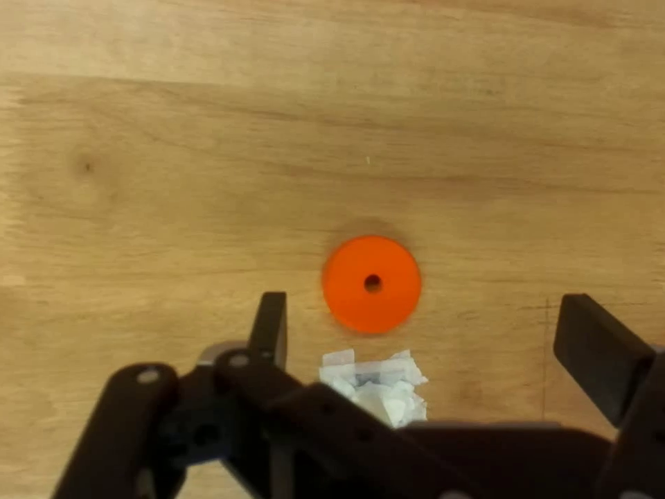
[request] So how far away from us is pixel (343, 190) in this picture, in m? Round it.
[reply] 0.20
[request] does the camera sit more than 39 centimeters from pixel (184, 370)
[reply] No
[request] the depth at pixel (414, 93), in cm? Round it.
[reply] 20
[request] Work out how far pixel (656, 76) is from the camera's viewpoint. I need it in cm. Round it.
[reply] 21
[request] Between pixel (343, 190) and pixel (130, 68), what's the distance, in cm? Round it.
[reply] 9
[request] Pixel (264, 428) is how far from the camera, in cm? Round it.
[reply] 10
